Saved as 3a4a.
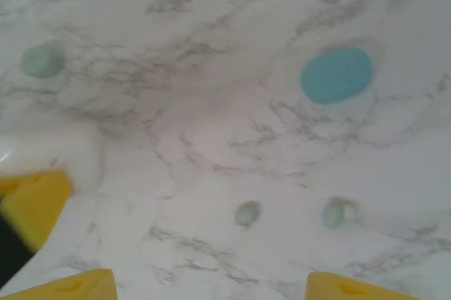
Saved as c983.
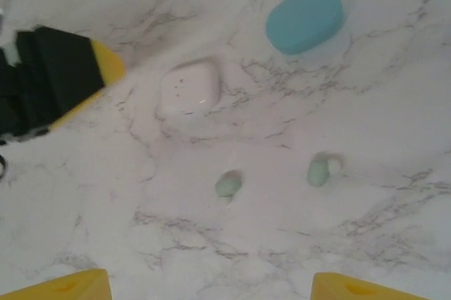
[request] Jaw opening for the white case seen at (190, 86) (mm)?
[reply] 60
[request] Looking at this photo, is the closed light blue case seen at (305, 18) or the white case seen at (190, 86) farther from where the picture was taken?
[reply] white case
